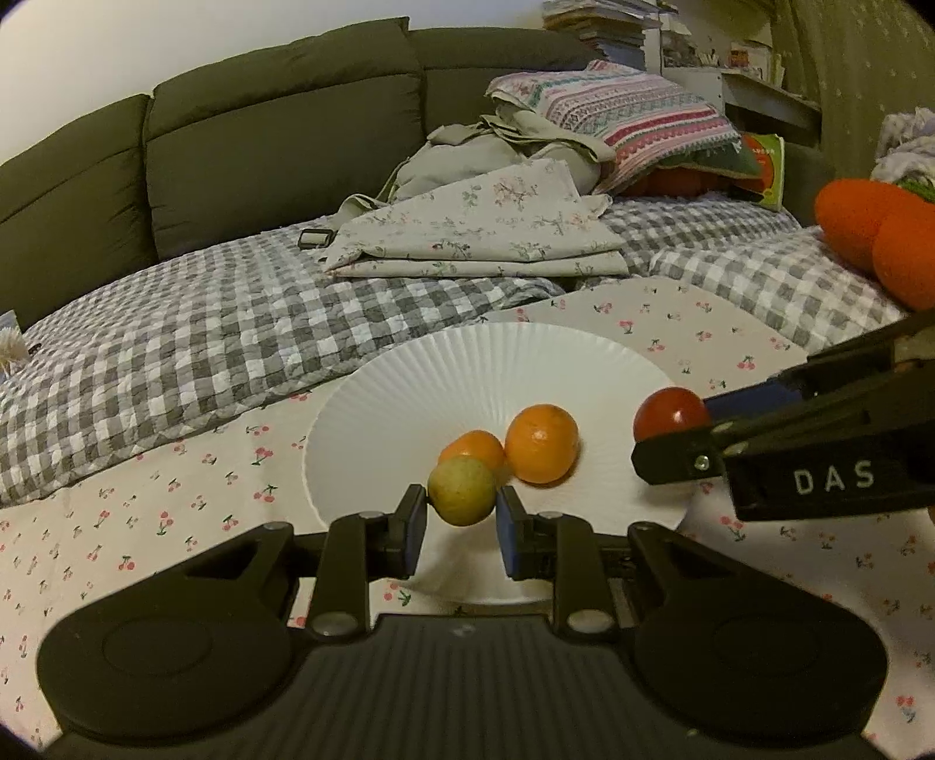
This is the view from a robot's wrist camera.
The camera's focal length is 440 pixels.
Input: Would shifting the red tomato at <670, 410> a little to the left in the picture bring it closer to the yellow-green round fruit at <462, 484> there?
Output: Yes.
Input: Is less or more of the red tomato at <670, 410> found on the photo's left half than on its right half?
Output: Less.
